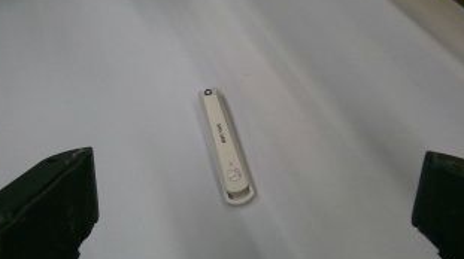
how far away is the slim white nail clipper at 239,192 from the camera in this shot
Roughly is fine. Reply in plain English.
Looks like 7 in.

